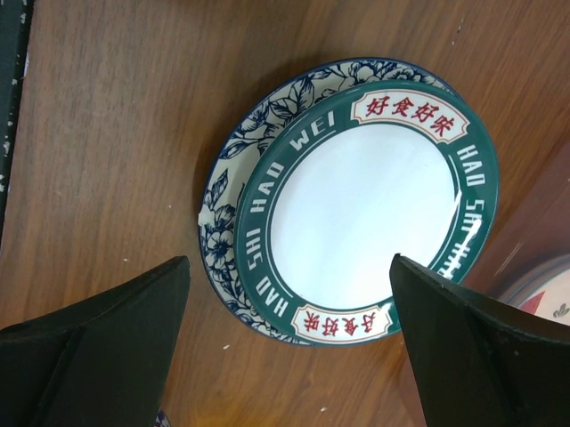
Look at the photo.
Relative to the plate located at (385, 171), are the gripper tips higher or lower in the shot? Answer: lower
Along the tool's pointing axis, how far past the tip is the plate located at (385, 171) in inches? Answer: 4.0
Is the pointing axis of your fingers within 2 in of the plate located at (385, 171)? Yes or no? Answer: no
